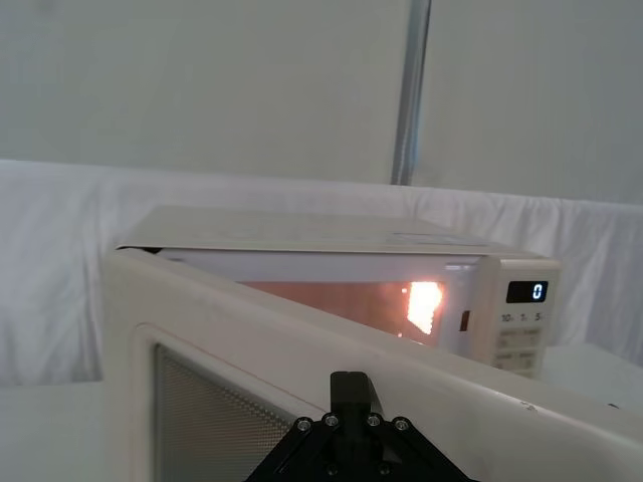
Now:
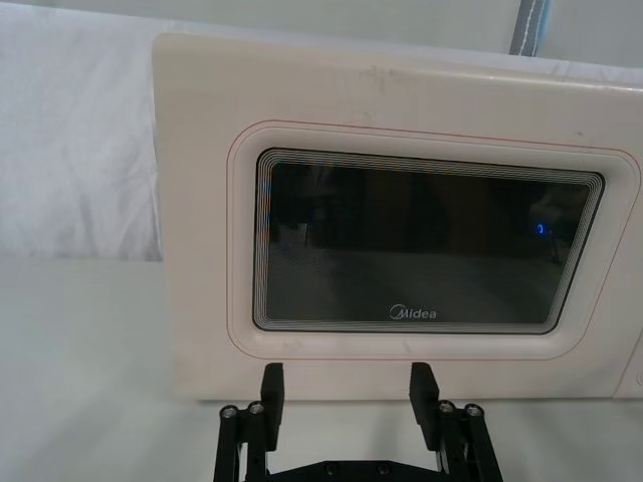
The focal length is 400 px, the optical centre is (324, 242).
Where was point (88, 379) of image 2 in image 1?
out of view
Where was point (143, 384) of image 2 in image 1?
out of view
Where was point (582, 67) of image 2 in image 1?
[440, 193]
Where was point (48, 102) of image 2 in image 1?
out of view
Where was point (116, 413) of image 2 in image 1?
out of view
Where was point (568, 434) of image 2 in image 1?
out of view
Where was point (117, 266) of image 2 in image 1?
[44, 392]
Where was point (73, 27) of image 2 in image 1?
[10, 176]
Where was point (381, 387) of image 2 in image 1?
out of view
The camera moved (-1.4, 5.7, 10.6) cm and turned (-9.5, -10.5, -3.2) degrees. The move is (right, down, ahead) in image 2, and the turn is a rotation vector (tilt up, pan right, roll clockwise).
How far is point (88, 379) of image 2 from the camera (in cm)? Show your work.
Match in image 1: out of view, so can't triangulate
Estimated depth ≈ 32.0 cm
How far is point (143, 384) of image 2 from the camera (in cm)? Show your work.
Match in image 1: out of view, so can't triangulate
Estimated depth ≈ 31.9 cm
